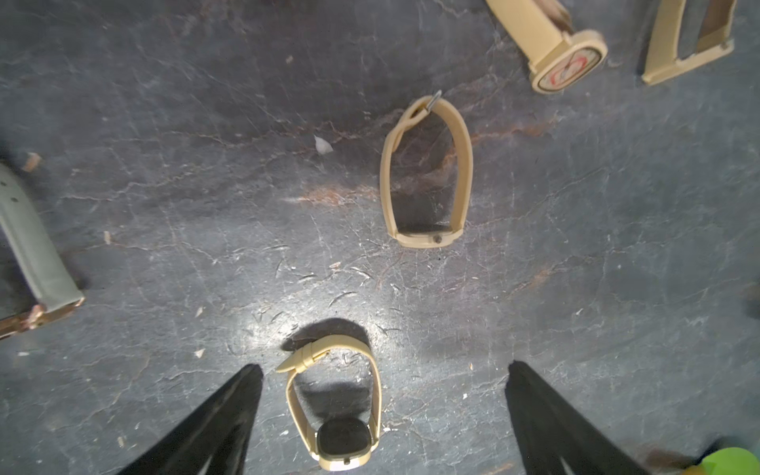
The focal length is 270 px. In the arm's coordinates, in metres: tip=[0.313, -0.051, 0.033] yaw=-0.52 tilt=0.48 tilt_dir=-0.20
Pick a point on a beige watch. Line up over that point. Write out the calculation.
Beige watch: pixel (563, 53)
Going straight down, the gripper lands at: (349, 320)
Offset right in the image ≈ 0.093 m
Offset up in the image ≈ 0.109 m
Image right, in the arm's axes = (cos(yaw), sin(yaw)) = (cos(-0.52), sin(-0.52)) = (0.868, -0.497)
Image up, in the arm's axes = (-sin(yaw), cos(yaw)) = (0.497, 0.868)
Move = offset right × image right + offset up × image up = 0.093 × (0.868, -0.497) + 0.109 × (0.497, 0.868) = (0.135, 0.048) m
Target = tip + move = (0.313, -0.051) + (0.135, 0.048) = (0.448, -0.003) m
Distance to move = √(0.135² + 0.048²) = 0.143 m
Lined up to begin with (within 0.02 m)? 0.143 ≥ 0.02, so no
